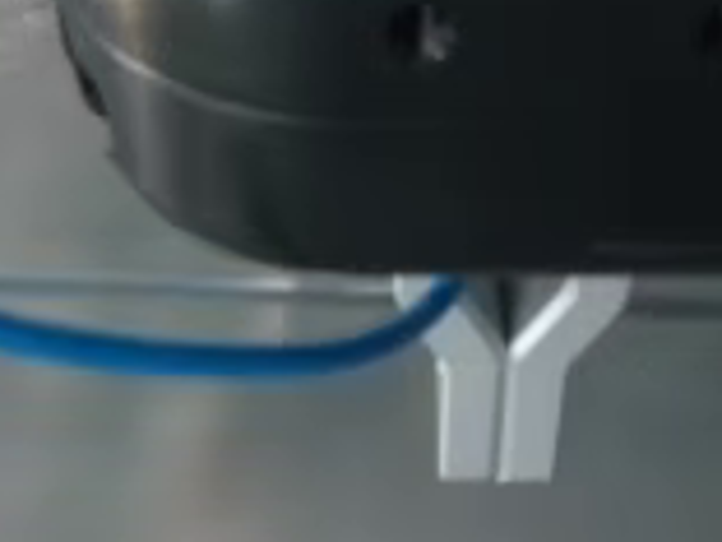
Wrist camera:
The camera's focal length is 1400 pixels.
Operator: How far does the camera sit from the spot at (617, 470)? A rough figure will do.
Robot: 20 centimeters
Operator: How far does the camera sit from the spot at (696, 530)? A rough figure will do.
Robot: 20 centimeters
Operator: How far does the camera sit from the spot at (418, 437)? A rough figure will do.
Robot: 20 centimeters
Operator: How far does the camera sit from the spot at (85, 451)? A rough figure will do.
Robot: 19 centimeters
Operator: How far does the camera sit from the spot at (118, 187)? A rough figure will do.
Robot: 23 centimeters
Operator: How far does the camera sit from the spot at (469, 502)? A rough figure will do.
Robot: 20 centimeters
